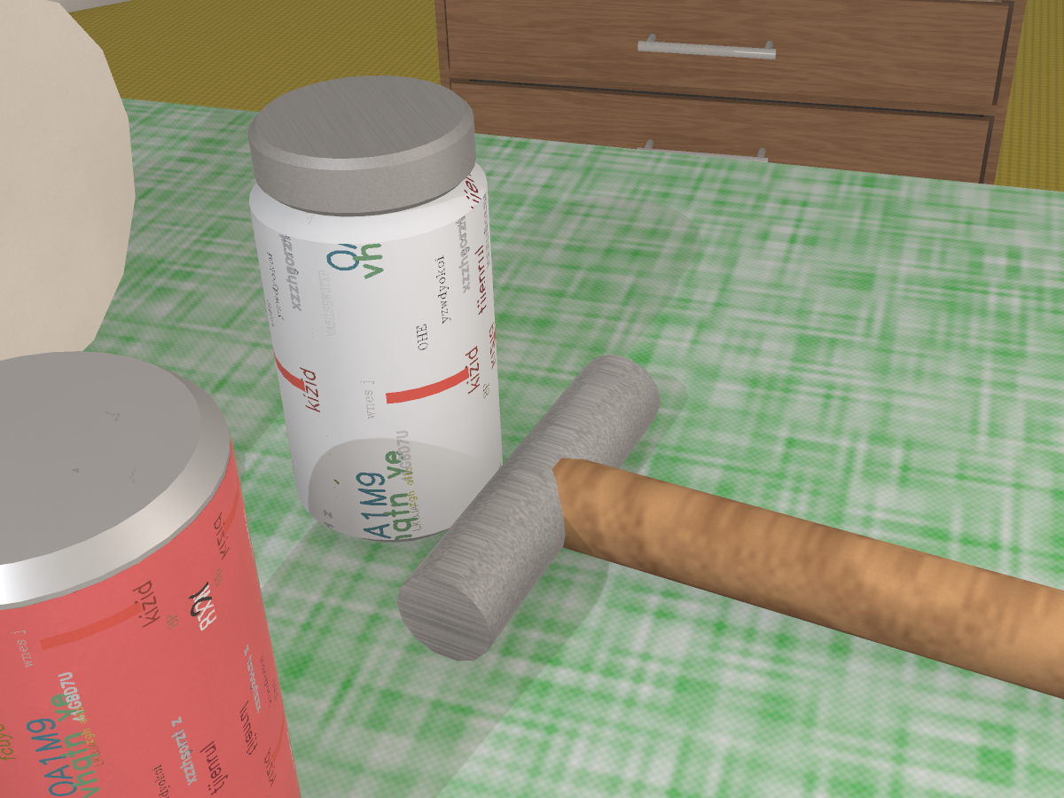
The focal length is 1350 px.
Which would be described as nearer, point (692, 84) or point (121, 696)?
point (121, 696)

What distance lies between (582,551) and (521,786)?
7.6 centimetres

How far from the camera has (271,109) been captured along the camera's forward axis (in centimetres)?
34.0

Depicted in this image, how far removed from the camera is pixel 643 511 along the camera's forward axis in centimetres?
35.4

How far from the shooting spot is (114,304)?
1.635 ft

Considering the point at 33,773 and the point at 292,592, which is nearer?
the point at 33,773

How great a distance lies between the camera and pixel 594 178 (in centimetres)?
57.3

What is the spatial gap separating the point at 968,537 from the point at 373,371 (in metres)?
0.171

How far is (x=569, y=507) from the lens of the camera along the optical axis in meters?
0.361

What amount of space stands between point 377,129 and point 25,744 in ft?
0.568

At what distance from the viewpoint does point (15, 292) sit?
30.5 cm

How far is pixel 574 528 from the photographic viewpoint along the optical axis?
361mm

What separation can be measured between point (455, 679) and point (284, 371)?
0.093 metres

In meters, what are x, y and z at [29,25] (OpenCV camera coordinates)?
(-0.110, -0.082, 0.298)

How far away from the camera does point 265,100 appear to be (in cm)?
294.2

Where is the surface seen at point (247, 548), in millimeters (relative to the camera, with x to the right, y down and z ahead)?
(-49, 26, 233)

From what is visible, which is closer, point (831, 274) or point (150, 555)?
point (150, 555)

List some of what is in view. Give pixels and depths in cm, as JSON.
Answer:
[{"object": "hammer", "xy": [708, 551], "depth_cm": 34.6}]
